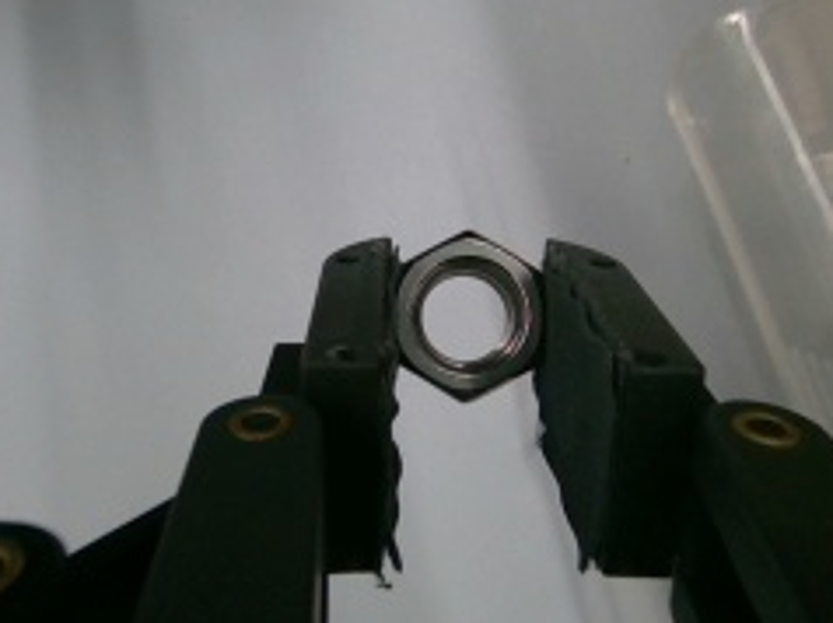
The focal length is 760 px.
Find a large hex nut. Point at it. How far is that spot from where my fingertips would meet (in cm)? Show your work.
Where the fingertips would meet: at (451, 289), depth ~ 11.2 cm
Large hex nut: at (470, 257), depth ~ 10.6 cm
Forward = object depth - fingertip depth = 10.6 - 11.2 = -0.6 cm
Right of the fingertips ~ 0.2 cm
Down from the fingertips ~ -0.5 cm
Total distance = sqrt(forward**2 + right**2 + down**2) = sqrt((-0.6)**2 + 0.2**2 + (-0.5)**2) = 0.8 cm
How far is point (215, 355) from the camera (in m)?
0.23
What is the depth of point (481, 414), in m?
0.21
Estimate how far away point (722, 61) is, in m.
0.12
